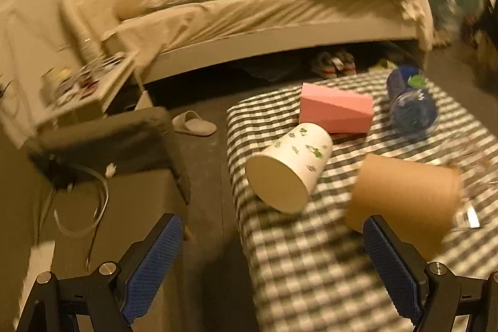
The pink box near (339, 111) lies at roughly 31.3 cm from the camera.
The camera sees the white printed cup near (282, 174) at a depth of 22.9 cm.
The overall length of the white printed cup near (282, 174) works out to 9.7 cm.
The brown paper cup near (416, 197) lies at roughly 16.7 cm from the camera.
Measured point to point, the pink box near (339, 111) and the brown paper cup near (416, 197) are 17.0 cm apart.
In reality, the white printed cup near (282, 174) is 5.9 cm wide.
